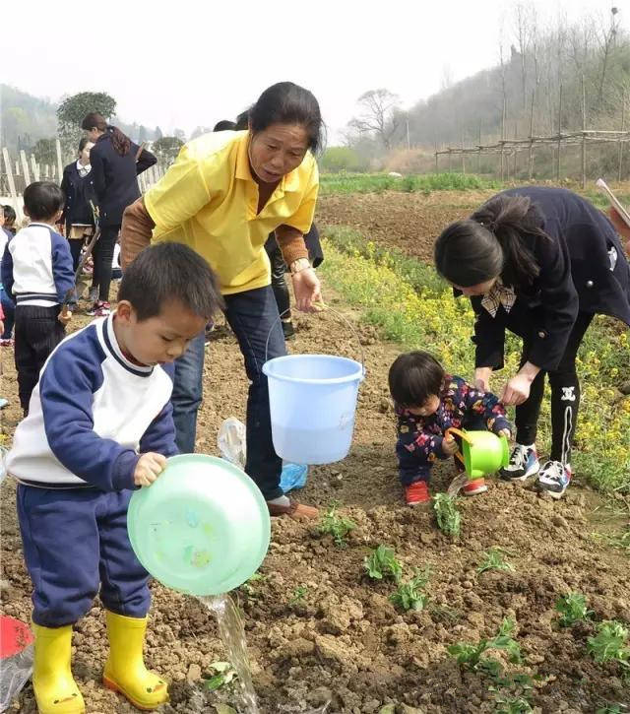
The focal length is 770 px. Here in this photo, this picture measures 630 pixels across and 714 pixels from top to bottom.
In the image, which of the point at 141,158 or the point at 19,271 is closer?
the point at 19,271

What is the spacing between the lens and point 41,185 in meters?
4.30

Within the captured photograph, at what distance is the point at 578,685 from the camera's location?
2.23 m

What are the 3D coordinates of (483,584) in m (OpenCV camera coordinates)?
(0.60, 0.80, 2.72)

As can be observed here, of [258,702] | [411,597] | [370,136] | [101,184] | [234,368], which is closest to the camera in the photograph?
[258,702]

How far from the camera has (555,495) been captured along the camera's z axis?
338 cm

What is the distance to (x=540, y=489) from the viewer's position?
11.3 ft

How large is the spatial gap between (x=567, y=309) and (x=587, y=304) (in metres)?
0.21

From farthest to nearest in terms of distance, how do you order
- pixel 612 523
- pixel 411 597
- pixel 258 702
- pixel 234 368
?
pixel 234 368
pixel 612 523
pixel 411 597
pixel 258 702

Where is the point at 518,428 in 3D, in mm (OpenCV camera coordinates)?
(951, 336, 3607)

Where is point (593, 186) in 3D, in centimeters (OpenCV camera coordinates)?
(916, -561, 2538)

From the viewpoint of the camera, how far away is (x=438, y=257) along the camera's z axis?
2832mm

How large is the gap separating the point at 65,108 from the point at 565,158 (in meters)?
22.7

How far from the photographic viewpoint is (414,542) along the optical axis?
3.01 meters

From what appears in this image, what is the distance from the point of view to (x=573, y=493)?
3471 mm

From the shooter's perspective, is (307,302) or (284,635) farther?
(307,302)

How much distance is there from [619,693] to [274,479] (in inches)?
58.7

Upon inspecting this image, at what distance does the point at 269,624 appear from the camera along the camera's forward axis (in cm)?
251

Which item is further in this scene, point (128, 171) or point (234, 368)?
point (128, 171)

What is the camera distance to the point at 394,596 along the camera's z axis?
8.49ft

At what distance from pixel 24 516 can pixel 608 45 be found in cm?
4385

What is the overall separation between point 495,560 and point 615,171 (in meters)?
31.3

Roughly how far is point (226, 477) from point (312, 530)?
137cm
